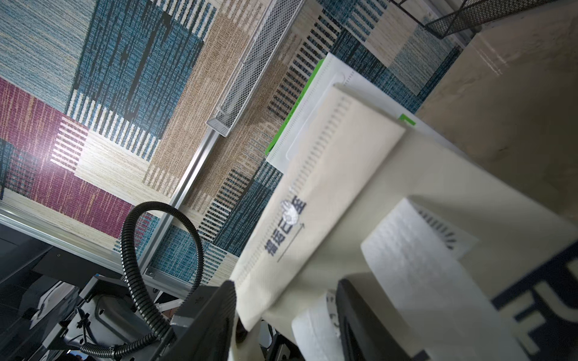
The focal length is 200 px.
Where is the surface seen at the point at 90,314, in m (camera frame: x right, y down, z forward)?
(-0.284, 0.184, 0.294)

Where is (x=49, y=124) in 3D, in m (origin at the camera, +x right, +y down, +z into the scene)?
(-0.590, -0.126, 0.507)

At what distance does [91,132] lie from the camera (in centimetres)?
51.9

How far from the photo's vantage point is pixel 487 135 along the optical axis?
317mm

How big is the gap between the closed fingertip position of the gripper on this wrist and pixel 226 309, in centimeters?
2.8

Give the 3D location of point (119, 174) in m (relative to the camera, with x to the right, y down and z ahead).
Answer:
(-0.461, -0.011, 0.561)

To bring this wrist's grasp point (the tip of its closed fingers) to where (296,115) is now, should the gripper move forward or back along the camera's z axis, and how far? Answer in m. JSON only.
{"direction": "forward", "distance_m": 0.117}

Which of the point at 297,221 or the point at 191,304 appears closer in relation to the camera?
the point at 297,221

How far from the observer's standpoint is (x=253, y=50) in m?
0.454

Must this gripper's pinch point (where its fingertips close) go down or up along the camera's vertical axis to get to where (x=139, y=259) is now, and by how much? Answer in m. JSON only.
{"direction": "down", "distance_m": 0.182}

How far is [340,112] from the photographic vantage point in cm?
8.2

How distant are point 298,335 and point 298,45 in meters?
0.537

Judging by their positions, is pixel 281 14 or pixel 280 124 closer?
pixel 281 14

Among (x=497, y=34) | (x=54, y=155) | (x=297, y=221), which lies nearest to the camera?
(x=297, y=221)

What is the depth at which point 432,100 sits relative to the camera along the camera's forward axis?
1.525ft

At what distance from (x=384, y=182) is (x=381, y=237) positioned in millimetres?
21

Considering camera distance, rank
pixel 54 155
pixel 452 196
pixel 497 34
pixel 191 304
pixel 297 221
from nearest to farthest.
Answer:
pixel 452 196 → pixel 297 221 → pixel 191 304 → pixel 497 34 → pixel 54 155

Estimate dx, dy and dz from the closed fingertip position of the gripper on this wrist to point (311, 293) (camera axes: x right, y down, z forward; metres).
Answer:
(0.012, 0.003, 0.007)

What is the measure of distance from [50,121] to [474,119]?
0.926 m

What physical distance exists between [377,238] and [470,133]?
38.9 centimetres

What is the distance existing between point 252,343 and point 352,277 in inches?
3.84

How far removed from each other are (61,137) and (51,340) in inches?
18.26

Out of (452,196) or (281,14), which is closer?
(452,196)

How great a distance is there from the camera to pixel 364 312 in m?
0.072

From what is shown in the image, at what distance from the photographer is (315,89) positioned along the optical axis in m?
0.199

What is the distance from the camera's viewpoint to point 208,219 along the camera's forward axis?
0.632 m

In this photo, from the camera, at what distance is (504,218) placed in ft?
0.234
